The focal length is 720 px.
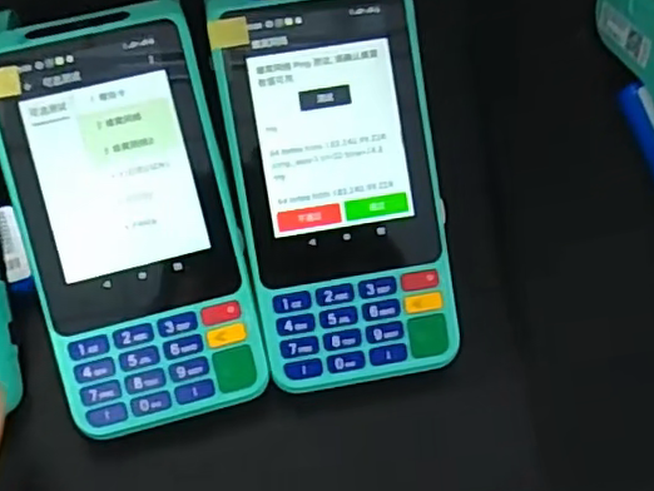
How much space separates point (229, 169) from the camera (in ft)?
0.85

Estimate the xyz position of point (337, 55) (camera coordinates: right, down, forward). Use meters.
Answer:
(0.004, -0.069, 0.261)

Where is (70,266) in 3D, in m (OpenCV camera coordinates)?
(-0.090, 0.007, 0.253)

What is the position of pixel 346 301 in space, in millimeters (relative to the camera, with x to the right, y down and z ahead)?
(7, 20, 265)

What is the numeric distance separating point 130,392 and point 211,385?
0.03m

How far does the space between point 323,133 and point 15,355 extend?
0.458ft

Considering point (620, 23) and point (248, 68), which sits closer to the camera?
point (248, 68)

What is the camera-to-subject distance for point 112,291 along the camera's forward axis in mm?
256

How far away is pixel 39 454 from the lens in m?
0.27

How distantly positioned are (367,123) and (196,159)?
64 mm

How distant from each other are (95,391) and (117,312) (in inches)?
1.13

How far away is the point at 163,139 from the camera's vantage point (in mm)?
256

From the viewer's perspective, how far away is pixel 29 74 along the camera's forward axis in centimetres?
24.7

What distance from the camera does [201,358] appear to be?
26.0 centimetres

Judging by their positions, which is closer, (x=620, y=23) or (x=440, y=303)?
(x=440, y=303)

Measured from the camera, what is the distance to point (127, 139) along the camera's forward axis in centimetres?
25.4

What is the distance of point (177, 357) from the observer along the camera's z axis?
0.849 ft

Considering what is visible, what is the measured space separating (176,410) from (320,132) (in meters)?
0.11

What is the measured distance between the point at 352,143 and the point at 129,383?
118mm

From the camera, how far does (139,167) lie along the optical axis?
256mm

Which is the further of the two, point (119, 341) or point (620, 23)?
point (620, 23)
